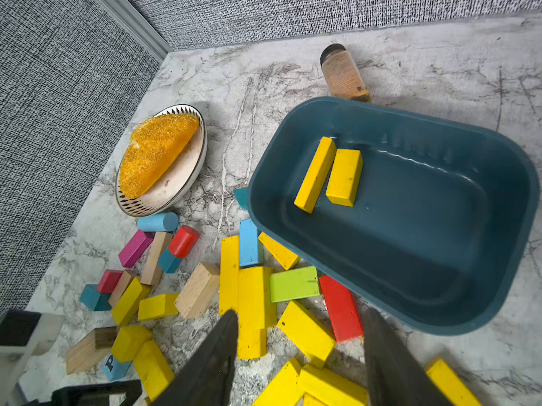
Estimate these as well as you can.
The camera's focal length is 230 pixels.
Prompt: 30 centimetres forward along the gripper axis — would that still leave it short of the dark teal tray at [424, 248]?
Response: no

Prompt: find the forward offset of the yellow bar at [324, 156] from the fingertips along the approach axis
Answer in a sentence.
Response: The axial distance from the jaws to the yellow bar at [324, 156] is 217 millimetres.

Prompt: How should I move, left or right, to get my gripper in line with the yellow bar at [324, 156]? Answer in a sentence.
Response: Horizontally, the yellow bar at [324, 156] is offset from the gripper to the right.

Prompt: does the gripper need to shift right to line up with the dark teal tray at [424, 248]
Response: yes

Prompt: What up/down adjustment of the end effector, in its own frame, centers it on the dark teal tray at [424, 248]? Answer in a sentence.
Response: The gripper's vertical error to the dark teal tray at [424, 248], expressed in its own frame, is 70 millimetres down.

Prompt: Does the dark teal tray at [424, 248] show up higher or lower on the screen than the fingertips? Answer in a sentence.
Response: The dark teal tray at [424, 248] is higher in the photo.

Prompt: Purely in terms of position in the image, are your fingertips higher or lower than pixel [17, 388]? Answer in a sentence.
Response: In the image, the fingertips appear higher than pixel [17, 388].

